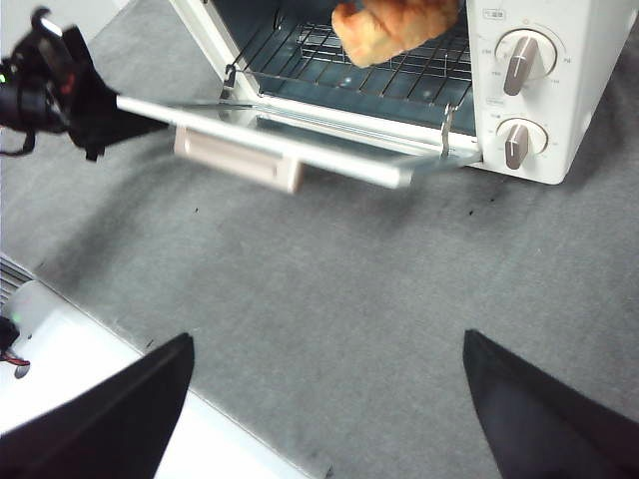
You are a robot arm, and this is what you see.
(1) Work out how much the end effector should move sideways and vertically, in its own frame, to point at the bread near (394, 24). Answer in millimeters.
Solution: right: 46 mm and up: 97 mm
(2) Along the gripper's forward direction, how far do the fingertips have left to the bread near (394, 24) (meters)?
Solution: roughly 0.241 m
